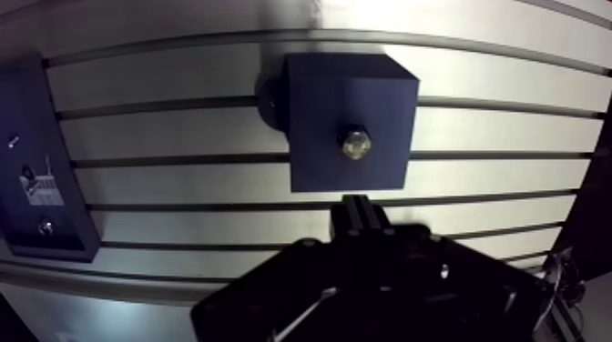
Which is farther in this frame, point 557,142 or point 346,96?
point 557,142

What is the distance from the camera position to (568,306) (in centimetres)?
152.7

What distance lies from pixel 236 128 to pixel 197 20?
9.1 centimetres

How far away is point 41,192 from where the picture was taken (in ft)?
0.950

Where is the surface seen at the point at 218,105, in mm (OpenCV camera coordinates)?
(-58, -54, 266)

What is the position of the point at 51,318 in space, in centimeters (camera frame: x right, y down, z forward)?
(-36.1, 21.6, 39.7)

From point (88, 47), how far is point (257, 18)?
0.448 ft

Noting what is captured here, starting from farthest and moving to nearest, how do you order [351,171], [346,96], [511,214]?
[511,214], [351,171], [346,96]

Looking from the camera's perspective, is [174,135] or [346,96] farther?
[174,135]

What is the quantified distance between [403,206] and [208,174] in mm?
182

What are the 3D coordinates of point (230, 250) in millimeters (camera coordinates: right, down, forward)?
(-62, 76, 342)

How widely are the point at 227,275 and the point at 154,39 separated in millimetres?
246

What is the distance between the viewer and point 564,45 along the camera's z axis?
0.232m

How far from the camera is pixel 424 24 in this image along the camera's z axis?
230mm

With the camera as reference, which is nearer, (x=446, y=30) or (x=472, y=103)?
(x=446, y=30)

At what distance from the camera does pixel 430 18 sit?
0.228 m

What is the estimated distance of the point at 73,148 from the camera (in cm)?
27.5

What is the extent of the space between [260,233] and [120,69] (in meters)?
0.194

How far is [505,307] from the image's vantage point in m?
0.096

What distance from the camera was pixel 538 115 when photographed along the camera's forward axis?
10.60 inches

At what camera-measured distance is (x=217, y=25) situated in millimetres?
229

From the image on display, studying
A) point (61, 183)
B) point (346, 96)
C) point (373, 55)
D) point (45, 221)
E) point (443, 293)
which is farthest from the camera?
point (45, 221)

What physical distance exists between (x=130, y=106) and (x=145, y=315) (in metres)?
0.262
